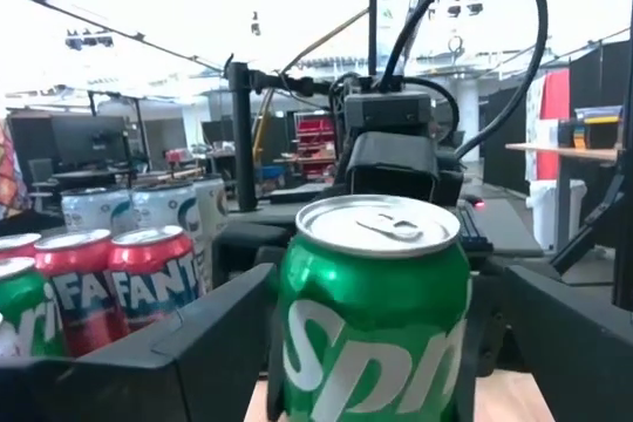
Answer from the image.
How far do I shift left or right to line up with the silver cola can @ (167, 206) in inches? Answer in JSON. Positive means right.
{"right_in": -7.3}
Forward distance along the gripper's axis, fingertips to the silver cola can @ (167, 206) in inches? Answer in JSON.
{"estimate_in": 9.2}
